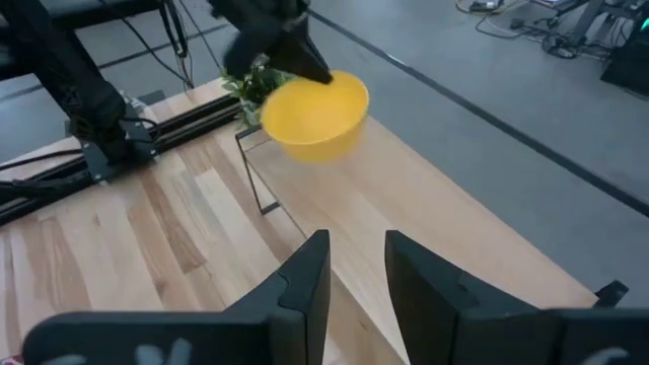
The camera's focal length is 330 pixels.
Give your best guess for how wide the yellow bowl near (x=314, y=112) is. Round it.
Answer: 12 cm.
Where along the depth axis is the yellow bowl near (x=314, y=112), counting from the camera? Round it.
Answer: 41 cm.
